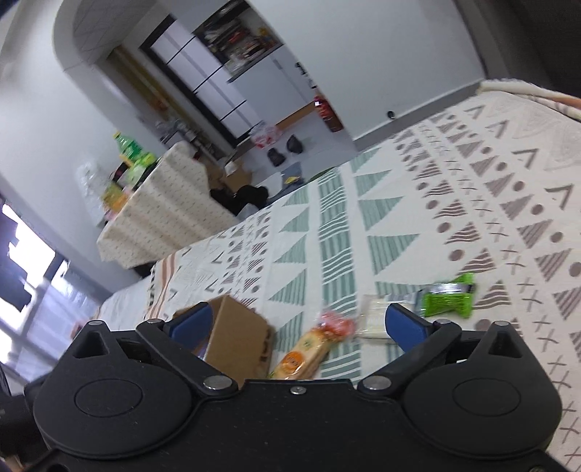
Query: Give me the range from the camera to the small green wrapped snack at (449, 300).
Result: 23.0 centimetres
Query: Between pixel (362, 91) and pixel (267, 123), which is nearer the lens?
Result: Pixel (362, 91)
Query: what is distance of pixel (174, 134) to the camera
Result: 273.4 centimetres
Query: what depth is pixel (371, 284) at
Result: 33.1 centimetres
